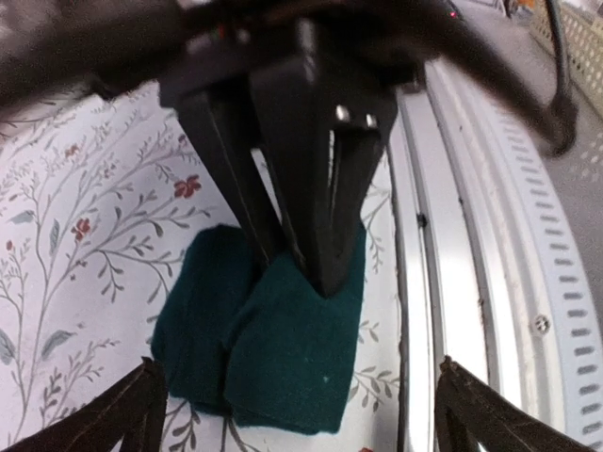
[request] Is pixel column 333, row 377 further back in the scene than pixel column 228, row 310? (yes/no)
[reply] No.
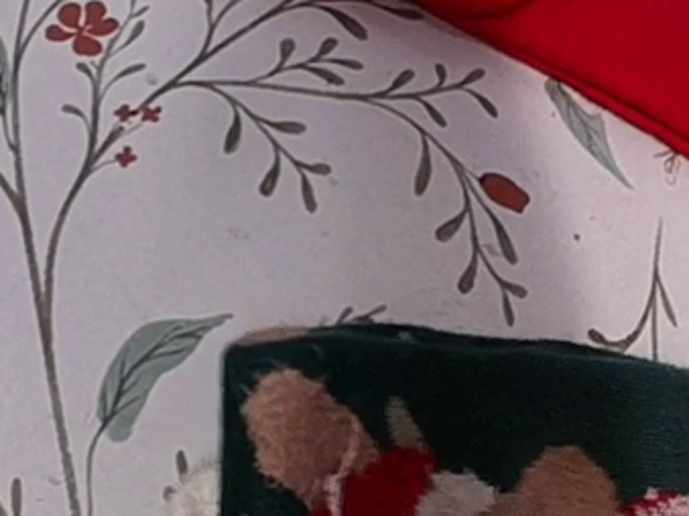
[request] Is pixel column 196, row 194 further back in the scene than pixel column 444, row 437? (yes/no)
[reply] Yes.
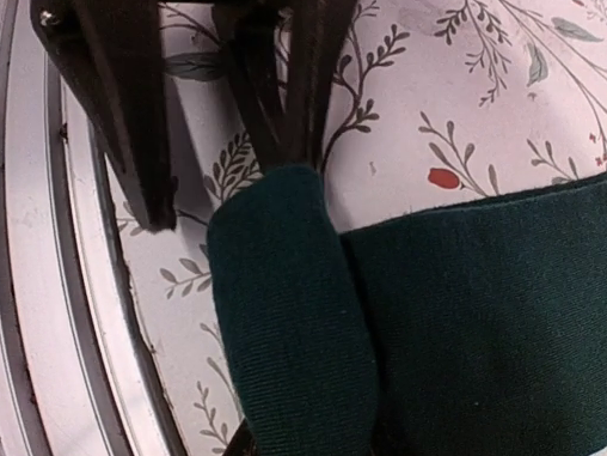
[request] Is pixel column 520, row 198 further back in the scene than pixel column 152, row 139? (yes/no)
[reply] Yes.
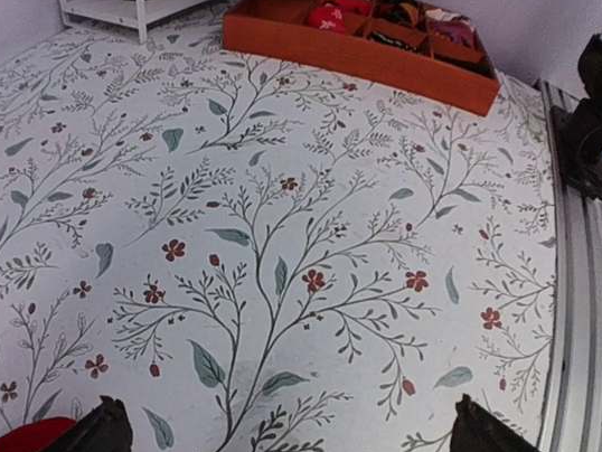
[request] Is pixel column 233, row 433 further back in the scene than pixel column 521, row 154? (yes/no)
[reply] No.
